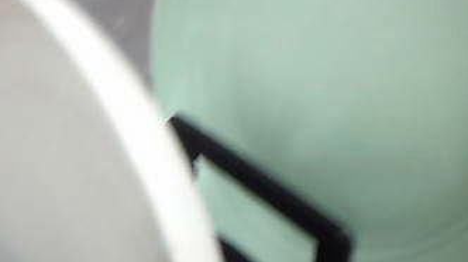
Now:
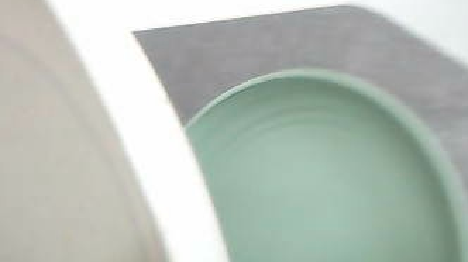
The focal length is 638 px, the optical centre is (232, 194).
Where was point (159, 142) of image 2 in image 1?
moved
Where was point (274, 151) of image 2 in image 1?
out of view
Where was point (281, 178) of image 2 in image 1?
out of view
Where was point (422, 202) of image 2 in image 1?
out of view
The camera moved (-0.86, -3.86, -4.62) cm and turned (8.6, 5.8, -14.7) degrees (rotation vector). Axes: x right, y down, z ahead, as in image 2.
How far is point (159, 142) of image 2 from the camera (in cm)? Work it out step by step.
Same point in image 1: it moved, so can't triangulate
Depth ≈ 8.9 cm
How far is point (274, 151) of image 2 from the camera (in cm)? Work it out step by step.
Same point in image 1: out of view, so can't triangulate
Depth ≈ 35.7 cm
